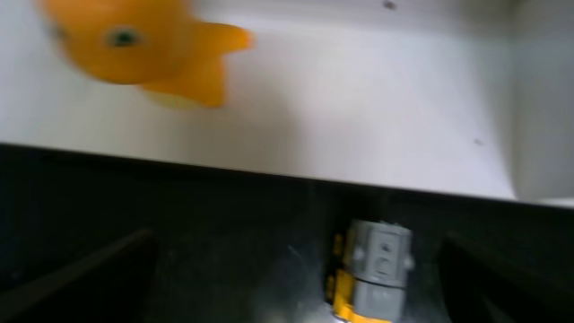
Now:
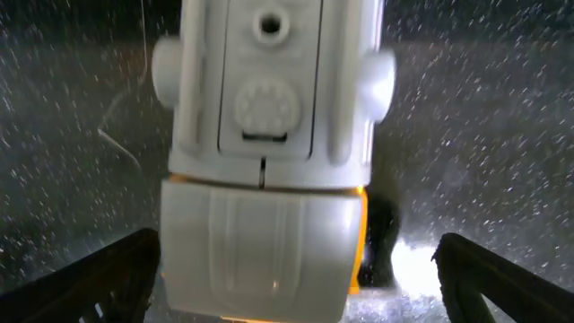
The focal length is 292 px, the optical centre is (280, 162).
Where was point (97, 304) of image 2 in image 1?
on the gripper
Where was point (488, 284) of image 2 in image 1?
on the gripper
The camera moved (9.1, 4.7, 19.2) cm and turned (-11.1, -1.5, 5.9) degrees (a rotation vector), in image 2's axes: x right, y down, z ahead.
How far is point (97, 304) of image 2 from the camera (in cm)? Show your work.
Same point in image 1: it moves with the camera, so can't triangulate
Depth ≈ 7.1 cm
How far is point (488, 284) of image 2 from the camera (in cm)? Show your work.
Same point in image 1: it moves with the camera, so can't triangulate
Depth ≈ 7.1 cm
